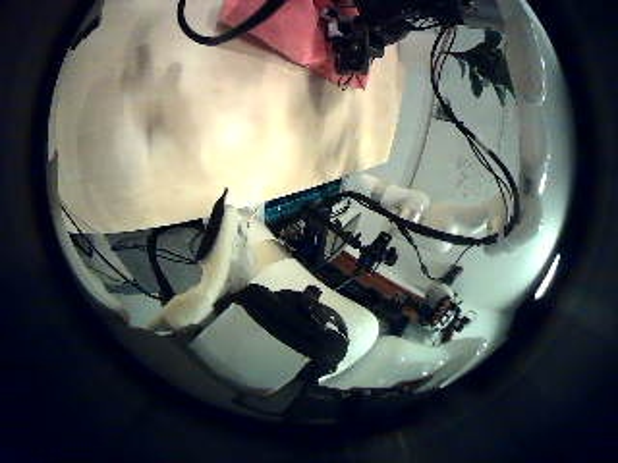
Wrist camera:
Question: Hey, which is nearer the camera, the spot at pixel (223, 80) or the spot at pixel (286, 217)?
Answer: spot at pixel (223, 80)

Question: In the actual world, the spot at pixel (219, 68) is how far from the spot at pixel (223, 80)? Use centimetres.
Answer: 1.7

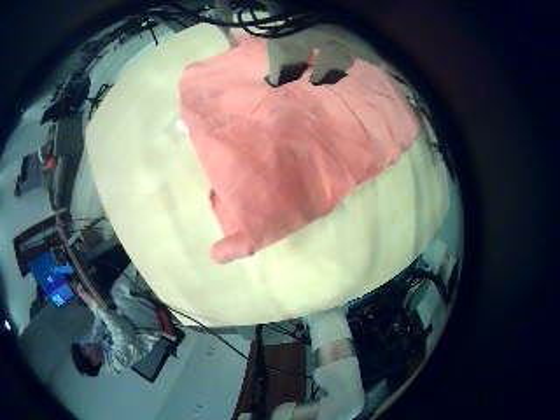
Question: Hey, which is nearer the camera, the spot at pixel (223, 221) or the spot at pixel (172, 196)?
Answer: spot at pixel (223, 221)

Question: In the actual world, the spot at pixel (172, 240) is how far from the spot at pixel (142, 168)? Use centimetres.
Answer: 15.2

